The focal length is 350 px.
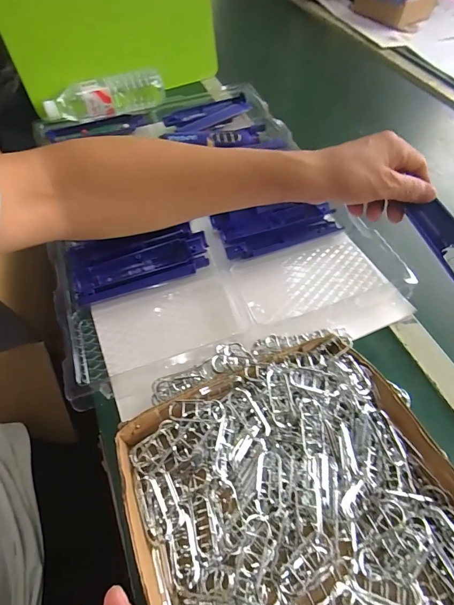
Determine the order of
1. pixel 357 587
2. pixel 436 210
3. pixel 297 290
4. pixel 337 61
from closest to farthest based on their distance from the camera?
pixel 357 587 → pixel 436 210 → pixel 297 290 → pixel 337 61

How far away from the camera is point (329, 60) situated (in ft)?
3.39

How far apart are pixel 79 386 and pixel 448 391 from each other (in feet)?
1.33

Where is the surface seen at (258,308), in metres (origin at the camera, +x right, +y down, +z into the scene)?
(0.041, 0.008, 0.452)

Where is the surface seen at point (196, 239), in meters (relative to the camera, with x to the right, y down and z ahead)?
(-0.043, -0.088, 0.479)

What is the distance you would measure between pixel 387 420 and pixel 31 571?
41.9 cm

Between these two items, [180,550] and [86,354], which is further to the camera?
[86,354]

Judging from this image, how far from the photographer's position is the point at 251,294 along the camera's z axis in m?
0.47

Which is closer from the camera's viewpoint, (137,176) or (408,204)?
(137,176)

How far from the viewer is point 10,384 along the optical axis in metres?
0.57

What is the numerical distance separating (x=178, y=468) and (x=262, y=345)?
15.4 cm

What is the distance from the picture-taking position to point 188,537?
11.72 inches

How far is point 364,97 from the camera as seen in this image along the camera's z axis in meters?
0.94

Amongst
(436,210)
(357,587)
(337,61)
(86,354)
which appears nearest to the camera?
(357,587)

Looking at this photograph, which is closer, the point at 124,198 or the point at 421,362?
the point at 124,198

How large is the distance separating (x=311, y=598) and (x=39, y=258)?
514mm

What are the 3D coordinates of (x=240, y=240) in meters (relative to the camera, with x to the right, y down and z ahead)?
(0.020, -0.090, 0.502)

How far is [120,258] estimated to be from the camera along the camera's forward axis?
0.46 meters

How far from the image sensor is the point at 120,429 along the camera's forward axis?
325 mm

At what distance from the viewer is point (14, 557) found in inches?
14.85

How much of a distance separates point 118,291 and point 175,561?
292mm

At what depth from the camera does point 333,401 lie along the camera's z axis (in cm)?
35.2

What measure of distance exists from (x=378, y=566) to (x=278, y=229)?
1.310 ft
